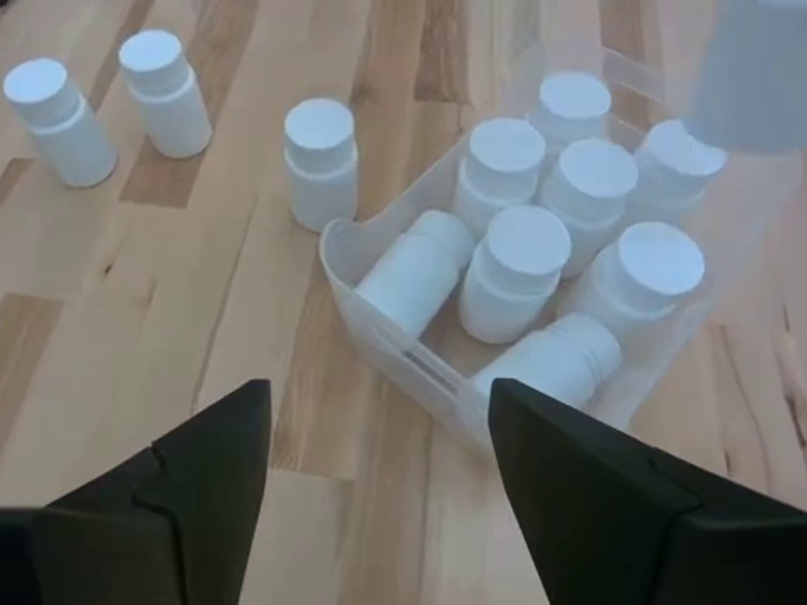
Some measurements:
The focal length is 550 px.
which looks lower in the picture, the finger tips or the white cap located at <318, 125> the finger tips
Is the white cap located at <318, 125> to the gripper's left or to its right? left
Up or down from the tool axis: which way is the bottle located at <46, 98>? up
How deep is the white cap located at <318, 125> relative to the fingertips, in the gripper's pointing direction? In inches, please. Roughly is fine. 8 in
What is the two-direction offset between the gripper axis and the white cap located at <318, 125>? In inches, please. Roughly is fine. left: 1 in, up: 2 in
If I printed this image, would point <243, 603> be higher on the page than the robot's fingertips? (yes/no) no
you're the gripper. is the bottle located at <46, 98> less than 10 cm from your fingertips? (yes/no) no
